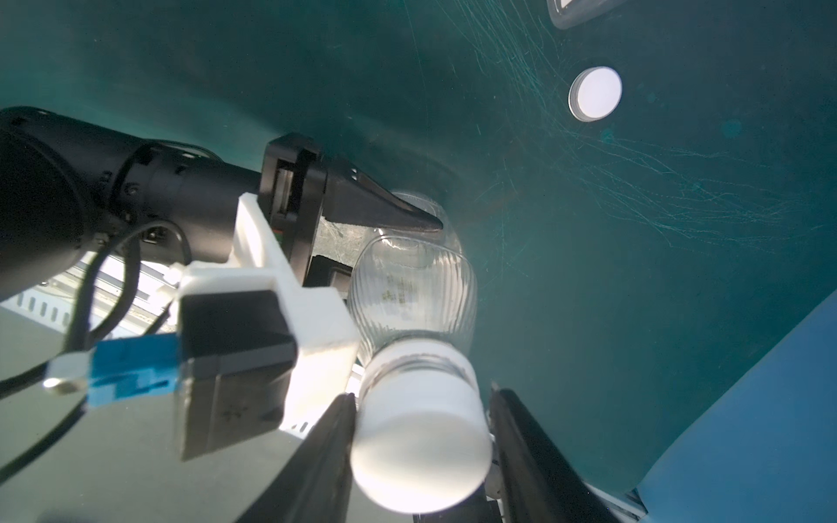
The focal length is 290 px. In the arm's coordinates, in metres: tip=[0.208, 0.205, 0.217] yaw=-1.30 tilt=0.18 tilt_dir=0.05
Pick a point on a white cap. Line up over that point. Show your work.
White cap: at (420, 434)
Spot straight below the gripper: (417, 234)
Error right in the picture ~ -0.005 m
Error up in the picture ~ 0.008 m, ignoring height (the point only appears below the landing spot because of the viewpoint)
Picture right, in the arm's axes = (cos(yaw), sin(yaw)) = (cos(-1.30), sin(-1.30)) = (0.267, -0.964)
Picture up, in the arm's axes = (-sin(yaw), cos(yaw)) = (0.964, 0.267)
Move = error right * picture right + error up * picture up = -0.005 * (0.267, -0.964) + 0.008 * (0.964, 0.267) = (0.006, 0.007) m
New position = tip + move = (0.208, 0.205) + (0.006, 0.007) = (0.214, 0.212) m
Distance to move = sqrt(0.006**2 + 0.007**2) = 0.009 m
Lined up to begin with (within 0.02 m)? 0.009 < 0.02, so yes
